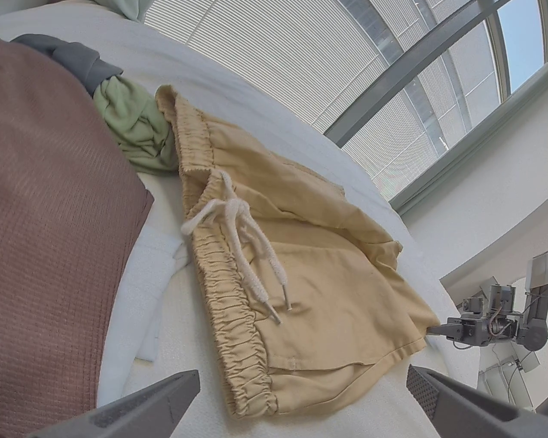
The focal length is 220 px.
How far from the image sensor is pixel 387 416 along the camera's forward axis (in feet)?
0.496

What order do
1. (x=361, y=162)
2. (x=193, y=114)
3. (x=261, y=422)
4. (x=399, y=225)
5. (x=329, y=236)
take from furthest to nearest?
1. (x=361, y=162)
2. (x=399, y=225)
3. (x=329, y=236)
4. (x=193, y=114)
5. (x=261, y=422)

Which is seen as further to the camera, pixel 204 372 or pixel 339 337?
pixel 339 337

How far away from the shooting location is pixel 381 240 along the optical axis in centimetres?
38.5

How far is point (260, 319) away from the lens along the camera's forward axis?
14.4cm

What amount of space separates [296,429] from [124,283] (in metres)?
0.142

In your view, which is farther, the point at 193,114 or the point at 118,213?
the point at 193,114

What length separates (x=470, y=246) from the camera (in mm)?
1484

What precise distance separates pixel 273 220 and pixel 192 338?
147mm

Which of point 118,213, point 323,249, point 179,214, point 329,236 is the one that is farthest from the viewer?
point 329,236

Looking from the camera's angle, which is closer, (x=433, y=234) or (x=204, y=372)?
(x=204, y=372)

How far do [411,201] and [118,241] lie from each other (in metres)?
2.241

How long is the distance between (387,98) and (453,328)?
143.8cm

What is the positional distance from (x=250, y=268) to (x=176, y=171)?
0.135m

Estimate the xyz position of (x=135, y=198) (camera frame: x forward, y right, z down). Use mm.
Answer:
(152, -101, -18)

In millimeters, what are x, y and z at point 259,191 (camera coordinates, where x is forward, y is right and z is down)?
(221, -14, -27)

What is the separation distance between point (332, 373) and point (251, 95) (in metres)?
0.838

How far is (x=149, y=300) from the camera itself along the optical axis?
0.372ft

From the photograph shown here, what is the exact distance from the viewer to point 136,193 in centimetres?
15.5

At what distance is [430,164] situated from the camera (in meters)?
1.815

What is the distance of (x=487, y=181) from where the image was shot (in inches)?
57.65

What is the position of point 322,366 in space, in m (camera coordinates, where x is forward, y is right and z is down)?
(0.142, 0.035, 0.112)

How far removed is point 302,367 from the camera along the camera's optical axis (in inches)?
5.24
